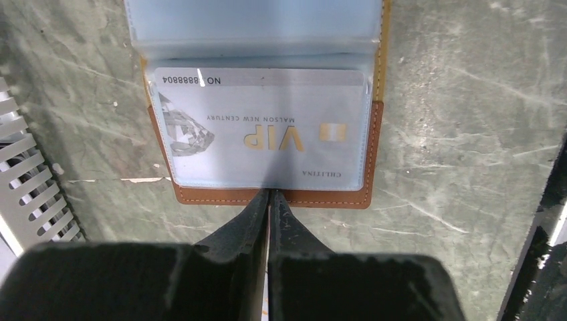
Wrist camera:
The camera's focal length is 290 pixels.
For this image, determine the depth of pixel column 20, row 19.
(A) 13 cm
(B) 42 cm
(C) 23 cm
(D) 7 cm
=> A
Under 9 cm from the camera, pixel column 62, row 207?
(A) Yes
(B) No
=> B
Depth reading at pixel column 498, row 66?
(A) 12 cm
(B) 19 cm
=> A
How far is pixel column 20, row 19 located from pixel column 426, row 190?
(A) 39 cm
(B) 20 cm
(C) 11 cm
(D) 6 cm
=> B
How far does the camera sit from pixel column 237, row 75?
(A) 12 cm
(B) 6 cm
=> A
